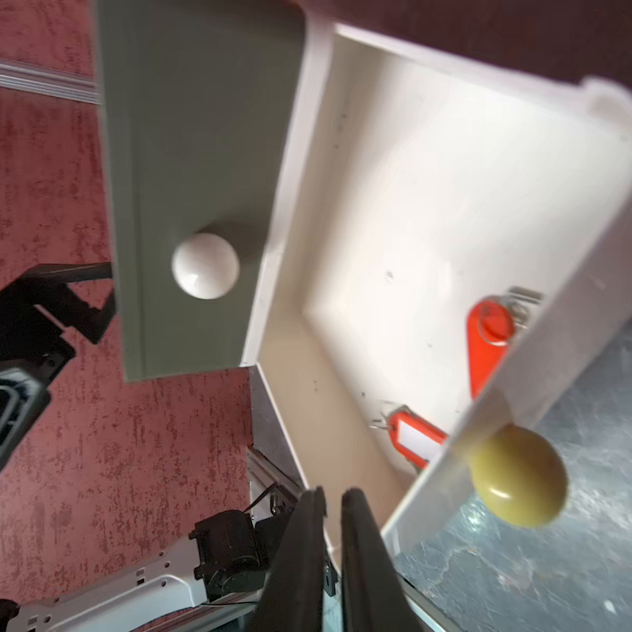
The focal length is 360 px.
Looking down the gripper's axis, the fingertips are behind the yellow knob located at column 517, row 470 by 1.7 cm.
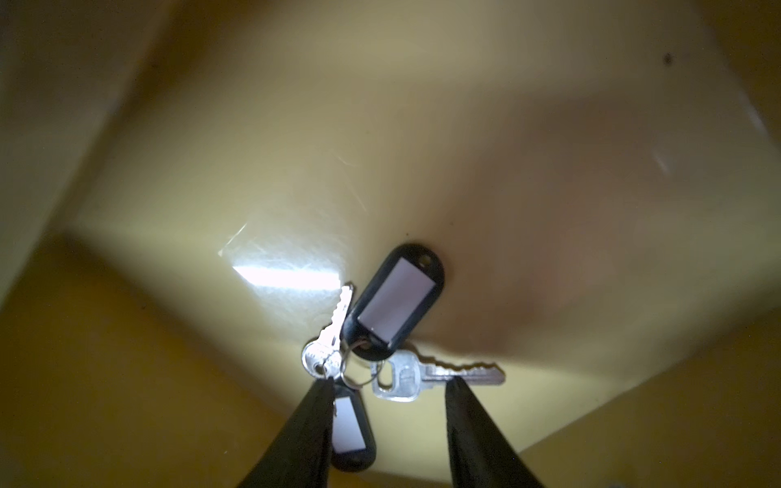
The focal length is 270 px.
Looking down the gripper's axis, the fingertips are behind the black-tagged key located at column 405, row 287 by 1.9 cm.
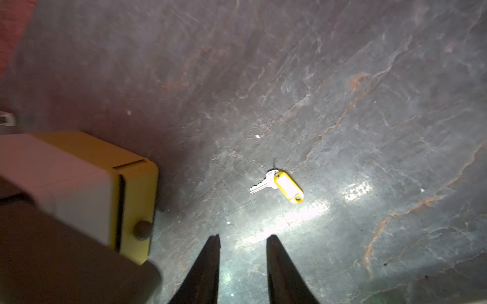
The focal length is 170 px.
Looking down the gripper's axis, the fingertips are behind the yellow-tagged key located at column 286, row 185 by 12.7 cm.
